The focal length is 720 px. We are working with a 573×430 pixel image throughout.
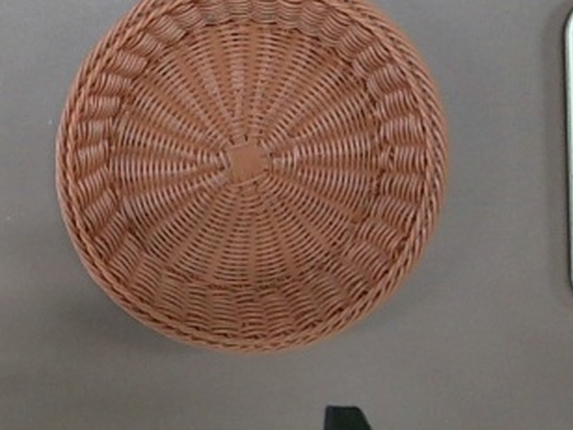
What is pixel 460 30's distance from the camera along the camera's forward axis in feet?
1.968

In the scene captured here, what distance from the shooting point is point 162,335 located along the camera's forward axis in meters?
0.619

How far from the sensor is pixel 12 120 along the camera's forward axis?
56.4 cm

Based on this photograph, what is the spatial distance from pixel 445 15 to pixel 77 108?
30.1cm

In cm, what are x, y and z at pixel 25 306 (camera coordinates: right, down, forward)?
(-22.4, 7.9, 59.7)

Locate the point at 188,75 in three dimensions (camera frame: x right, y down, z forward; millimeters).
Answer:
(-78, -111, 567)

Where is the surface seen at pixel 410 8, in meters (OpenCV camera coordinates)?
(0.096, -0.165, 0.591)

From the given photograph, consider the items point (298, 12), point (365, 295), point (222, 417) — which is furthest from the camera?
point (222, 417)

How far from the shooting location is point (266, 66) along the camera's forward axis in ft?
1.882

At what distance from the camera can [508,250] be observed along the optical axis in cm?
64.4

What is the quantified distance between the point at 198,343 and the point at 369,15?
0.277 meters

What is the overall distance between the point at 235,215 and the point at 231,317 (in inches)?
3.29

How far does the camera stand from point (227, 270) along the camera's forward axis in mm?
604

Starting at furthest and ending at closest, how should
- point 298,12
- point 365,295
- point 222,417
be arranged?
1. point 222,417
2. point 365,295
3. point 298,12

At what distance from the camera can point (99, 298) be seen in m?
0.605

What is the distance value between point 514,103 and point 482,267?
0.455ft

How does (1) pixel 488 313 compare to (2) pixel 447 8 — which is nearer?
(2) pixel 447 8

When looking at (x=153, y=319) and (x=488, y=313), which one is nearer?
(x=153, y=319)

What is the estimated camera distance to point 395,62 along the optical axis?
544 mm

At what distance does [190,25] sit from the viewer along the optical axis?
546 mm

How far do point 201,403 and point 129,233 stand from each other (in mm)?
169
